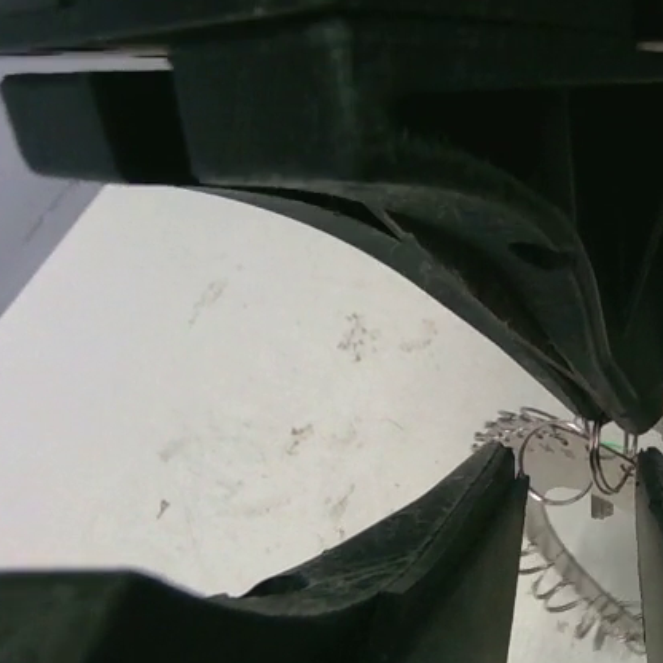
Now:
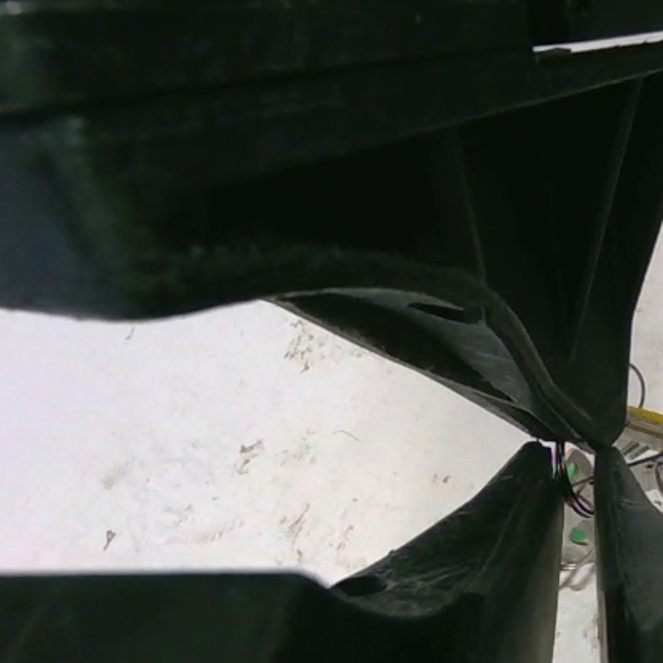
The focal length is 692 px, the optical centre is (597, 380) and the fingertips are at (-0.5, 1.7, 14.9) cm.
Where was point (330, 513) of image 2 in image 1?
[373, 497]
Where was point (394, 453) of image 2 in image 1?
[437, 443]
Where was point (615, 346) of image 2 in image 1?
[661, 337]
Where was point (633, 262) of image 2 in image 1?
out of view
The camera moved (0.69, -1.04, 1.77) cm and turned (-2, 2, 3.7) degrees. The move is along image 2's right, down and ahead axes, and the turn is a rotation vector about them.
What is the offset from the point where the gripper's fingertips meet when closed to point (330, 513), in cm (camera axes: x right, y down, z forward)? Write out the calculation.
Same point in image 1: (373, 497)
Lens distortion: small
Corrected for the turn = (373, 497) rotated by (2, -2, -3.7) degrees = (355, 489)
Shift in x = 355 - 330 = 25 px
Pixels from centre = 355 - 597 = -242 px
Depth = (focal length * move right - pixels from centre * move ahead) / shift = (692 * 0.69 - (-242) * 1.77) / 25 = (477.48 - (-428.34)) / 25 = 905.82 / 25 = 36.2 cm
Right of the camera = (x - centre x) * depth / focal length = (330 - 597) * 36.2 / 692 = -14.0 cm
Down from the camera = (y - centre y) * depth / focal length = (513 - 380) * 36.2 / 692 = 7.0 cm
Offset = (right, down, depth) - fingertips = (-14.0, 7.0, 36.2) - (-0.5, 1.7, 14.9) = (-13.5, 5.3, 21.3) cm
Would closing now pinch that exact spot? no
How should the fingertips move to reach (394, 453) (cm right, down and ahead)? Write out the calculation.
Same point in image 1: (437, 443)
Lens distortion: small
Corrected for the turn = (437, 443) rotated by (2, -2, -3.7) degrees = (416, 430)
Shift in y = 430 - 453 = -23 px
Pixels from centre = 430 - 380 = 50 px
Depth = (focal length * move down - pixels from centre * move ahead) / shift = (692 * (-1.04) - 50 * 1.77) / (-23) = (-719.68 - 88.5) / (-23) = -808.18 / (-23) = 35.1 cm
Right of the camera = (x - centre x) * depth / focal length = (394 - 597) * 35.1 / 692 = -10.3 cm
Down from the camera = (y - centre y) * depth / focal length = (453 - 380) * 35.1 / 692 = 3.7 cm
Offset = (right, down, depth) - fingertips = (-10.3, 3.7, 35.1) - (-0.5, 1.7, 14.9) = (-9.8, 2.0, 20.2) cm
Would closing now pinch that exact spot? no
